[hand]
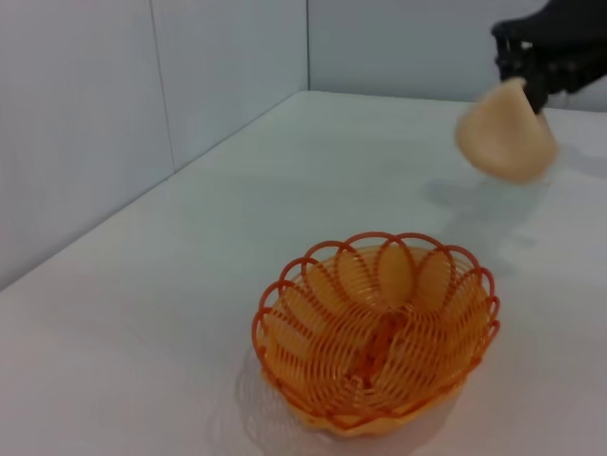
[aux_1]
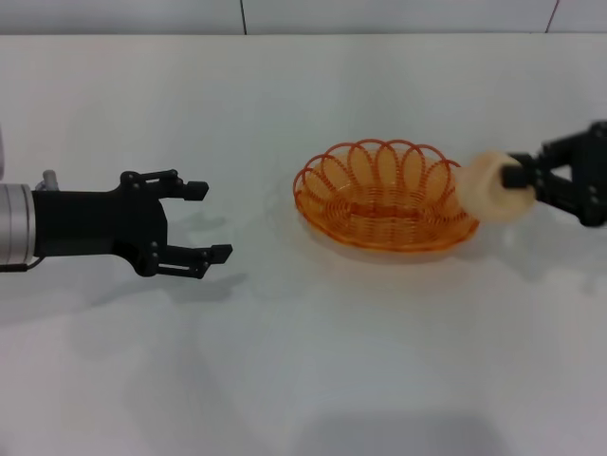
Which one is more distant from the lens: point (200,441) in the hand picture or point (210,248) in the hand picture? Point (210,248) in the hand picture.
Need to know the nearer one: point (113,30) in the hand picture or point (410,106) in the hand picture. Point (113,30) in the hand picture.
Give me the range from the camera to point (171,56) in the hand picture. 23.6 inches.
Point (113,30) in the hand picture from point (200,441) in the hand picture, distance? 14.4 inches.
